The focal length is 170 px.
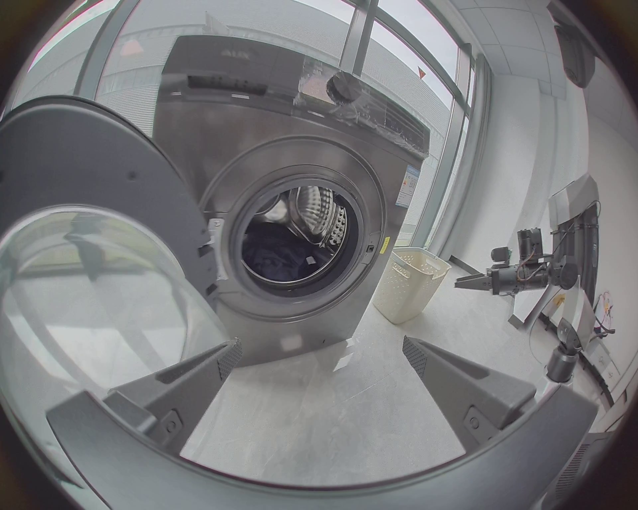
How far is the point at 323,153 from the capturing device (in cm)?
28.9

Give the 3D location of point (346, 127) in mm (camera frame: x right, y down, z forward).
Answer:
(50, -231, 269)

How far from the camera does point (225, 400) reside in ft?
1.287

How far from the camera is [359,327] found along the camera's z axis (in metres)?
0.805

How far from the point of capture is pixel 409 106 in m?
1.070

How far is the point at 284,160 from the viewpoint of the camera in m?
0.270

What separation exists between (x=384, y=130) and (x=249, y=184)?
0.955 ft

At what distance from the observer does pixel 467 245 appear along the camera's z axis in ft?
6.081

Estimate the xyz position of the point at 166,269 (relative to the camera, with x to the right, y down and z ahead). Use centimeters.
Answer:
(-17.9, 1.8, 16.1)

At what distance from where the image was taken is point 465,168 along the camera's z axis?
1471mm

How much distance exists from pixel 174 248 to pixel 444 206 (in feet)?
7.791

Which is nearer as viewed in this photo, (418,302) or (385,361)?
(385,361)

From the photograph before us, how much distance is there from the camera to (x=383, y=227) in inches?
17.83

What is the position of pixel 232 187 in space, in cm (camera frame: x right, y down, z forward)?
(-14.3, -11.0, 25.5)

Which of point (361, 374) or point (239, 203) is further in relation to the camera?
point (361, 374)

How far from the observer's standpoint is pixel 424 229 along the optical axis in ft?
6.100

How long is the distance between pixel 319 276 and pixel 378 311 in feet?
1.983

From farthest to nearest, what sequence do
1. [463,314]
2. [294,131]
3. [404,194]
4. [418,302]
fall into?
1. [463,314]
2. [418,302]
3. [404,194]
4. [294,131]

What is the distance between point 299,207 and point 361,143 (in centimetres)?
36.7

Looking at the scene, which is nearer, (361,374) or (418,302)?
(361,374)

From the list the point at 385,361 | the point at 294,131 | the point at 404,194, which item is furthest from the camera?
the point at 385,361

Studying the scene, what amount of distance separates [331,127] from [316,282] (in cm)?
39.4
